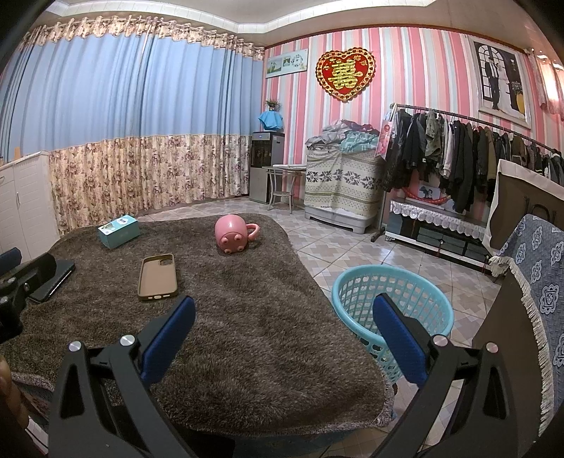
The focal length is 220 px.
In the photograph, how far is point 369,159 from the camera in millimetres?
1841

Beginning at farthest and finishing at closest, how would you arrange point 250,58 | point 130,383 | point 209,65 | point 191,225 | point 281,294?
point 250,58 > point 209,65 > point 191,225 > point 281,294 > point 130,383

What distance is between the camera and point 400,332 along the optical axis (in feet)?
0.246

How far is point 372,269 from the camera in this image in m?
0.456

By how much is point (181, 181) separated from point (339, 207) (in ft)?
6.476

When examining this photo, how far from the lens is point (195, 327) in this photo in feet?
0.863

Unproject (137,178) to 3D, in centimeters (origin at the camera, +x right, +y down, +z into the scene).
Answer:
(-169.2, -60.9, 206.2)

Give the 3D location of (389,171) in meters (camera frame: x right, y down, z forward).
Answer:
(0.922, -0.523, 1.681)

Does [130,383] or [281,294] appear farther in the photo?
[281,294]

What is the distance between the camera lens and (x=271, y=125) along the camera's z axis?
2.786 m

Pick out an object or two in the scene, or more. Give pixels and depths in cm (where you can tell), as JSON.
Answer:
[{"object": "light blue plastic basket", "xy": [422, 300], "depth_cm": 39.6}, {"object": "draped chair", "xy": [529, 282]}]

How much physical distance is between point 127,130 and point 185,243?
2243 millimetres

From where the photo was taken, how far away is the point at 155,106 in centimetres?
191.6

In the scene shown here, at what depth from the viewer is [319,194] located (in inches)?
89.11

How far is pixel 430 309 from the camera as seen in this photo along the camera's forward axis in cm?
36.6

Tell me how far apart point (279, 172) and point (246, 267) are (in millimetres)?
2527

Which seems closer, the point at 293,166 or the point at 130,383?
the point at 130,383

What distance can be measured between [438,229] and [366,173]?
0.870 metres
